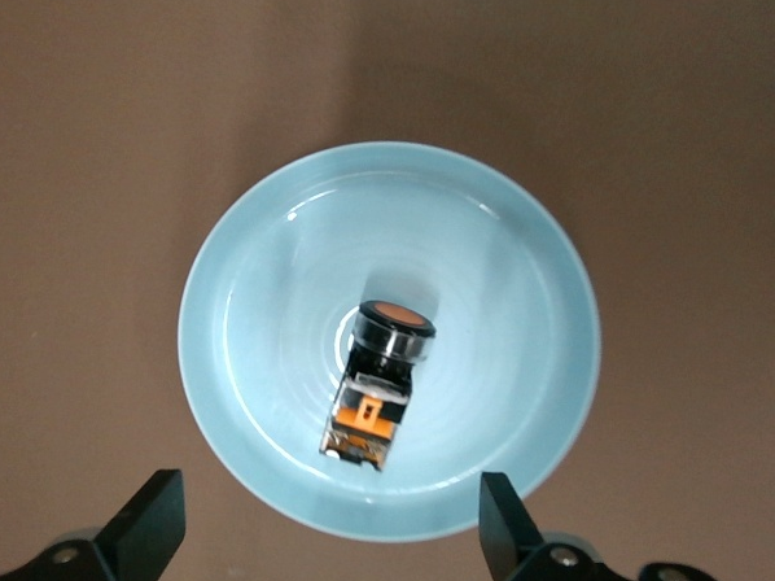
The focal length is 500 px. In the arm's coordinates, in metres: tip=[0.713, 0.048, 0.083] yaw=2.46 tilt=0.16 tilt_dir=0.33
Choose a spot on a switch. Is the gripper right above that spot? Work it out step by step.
Switch: at (380, 384)
Spot straight below the gripper: (350, 430)
Error right in the image ≈ 0.013 m
Error up in the image ≈ 0.021 m
Image right, in the arm's axes = (cos(yaw), sin(yaw)) = (cos(2.46), sin(2.46)) = (-0.777, 0.630)
Image up, in the arm's axes = (-sin(yaw), cos(yaw)) = (-0.630, -0.777)
Move = error right × image right + error up × image up = 0.013 × (-0.777, 0.630) + 0.021 × (-0.630, -0.777) = (-0.023, -0.008) m
New position = tip + move = (0.713, 0.048) + (-0.023, -0.008) = (0.690, 0.040) m
Distance to move = √((-0.023)² + (-0.008)²) = 0.024 m
Lined up (within 0.02 m)? 0.024 ≥ 0.02, so no
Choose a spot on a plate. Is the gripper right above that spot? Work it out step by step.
Plate: at (245, 253)
Spot straight below the gripper: (350, 430)
Error right in the image ≈ -0.047 m
Error up in the image ≈ 0.072 m
Image right, in the arm's axes = (cos(yaw), sin(yaw)) = (cos(2.46), sin(2.46)) = (-0.777, 0.630)
Image up, in the arm's axes = (-sin(yaw), cos(yaw)) = (-0.630, -0.777)
Move = error right × image right + error up × image up = -0.047 × (-0.777, 0.630) + 0.072 × (-0.630, -0.777) = (-0.009, -0.086) m
New position = tip + move = (0.713, 0.048) + (-0.009, -0.086) = (0.704, -0.038) m
Distance to move = √((-0.009)² + (-0.086)²) = 0.086 m
Lined up (within 0.02 m)? 0.086 ≥ 0.02, so no
